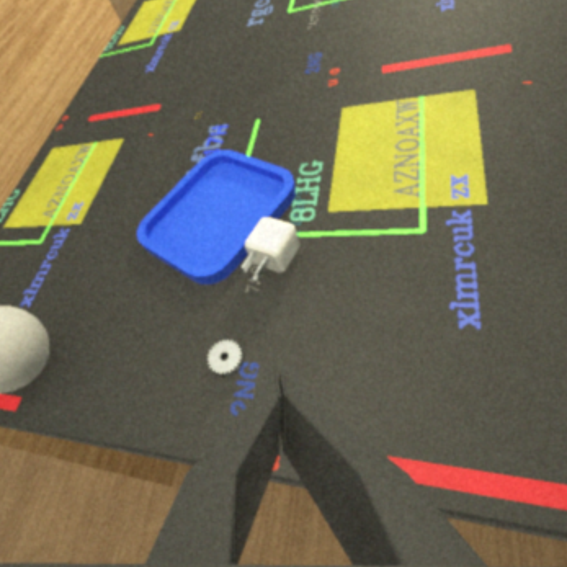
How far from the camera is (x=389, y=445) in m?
0.225

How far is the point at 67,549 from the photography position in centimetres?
107.2

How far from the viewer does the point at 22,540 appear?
111.2 cm

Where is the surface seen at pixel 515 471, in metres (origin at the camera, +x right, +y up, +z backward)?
(0.116, -0.095, -0.207)

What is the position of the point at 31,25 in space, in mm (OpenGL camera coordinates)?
(-437, 447, -657)

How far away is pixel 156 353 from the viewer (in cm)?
29.1

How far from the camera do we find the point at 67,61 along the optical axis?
0.733 m

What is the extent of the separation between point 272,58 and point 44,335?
39.9 cm

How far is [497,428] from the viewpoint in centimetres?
21.9

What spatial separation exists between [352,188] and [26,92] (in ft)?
2.092

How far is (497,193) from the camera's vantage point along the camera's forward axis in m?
0.301

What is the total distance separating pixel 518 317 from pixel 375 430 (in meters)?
0.110

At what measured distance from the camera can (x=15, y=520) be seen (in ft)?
3.765
